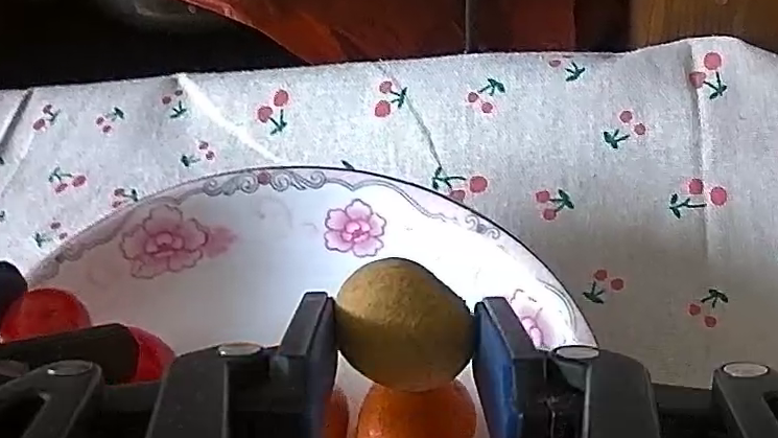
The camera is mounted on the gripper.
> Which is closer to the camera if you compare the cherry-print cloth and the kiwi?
the kiwi
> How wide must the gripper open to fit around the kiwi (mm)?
27 mm
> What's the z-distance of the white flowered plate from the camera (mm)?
235 mm
